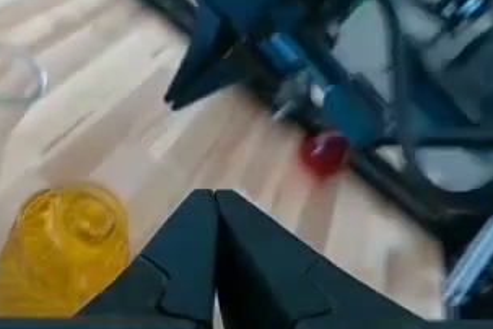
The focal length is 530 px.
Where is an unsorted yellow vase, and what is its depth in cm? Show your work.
Location: (64, 256)
Opposite edges: (2, 250), (129, 250)
Size in the image = 129 - 2 = 127 px
True size: about 7.5 cm
Depth = focal length * true size / size in the image = 530 * 7.5 / 127 = 31.3 cm
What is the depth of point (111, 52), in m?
0.663
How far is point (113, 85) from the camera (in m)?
0.623
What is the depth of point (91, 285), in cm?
29.5
